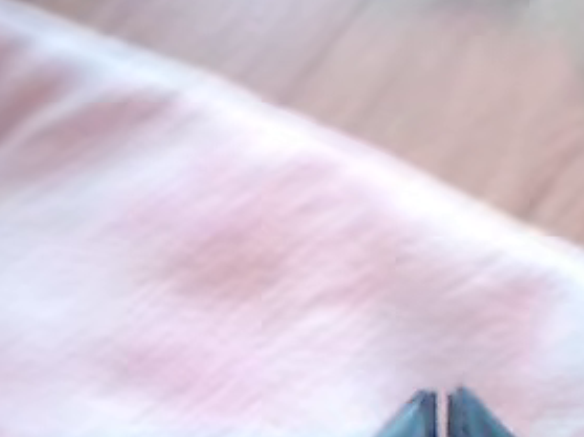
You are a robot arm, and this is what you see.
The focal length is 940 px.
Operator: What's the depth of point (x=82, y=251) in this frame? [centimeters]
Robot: 24.8 cm
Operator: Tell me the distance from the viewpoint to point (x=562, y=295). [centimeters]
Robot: 22.2 cm
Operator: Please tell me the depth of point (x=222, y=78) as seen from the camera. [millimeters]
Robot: 292 mm
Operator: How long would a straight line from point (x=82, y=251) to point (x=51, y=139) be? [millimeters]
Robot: 46 mm
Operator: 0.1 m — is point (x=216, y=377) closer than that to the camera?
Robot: no
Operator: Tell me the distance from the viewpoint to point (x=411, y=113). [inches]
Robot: 11.1 in
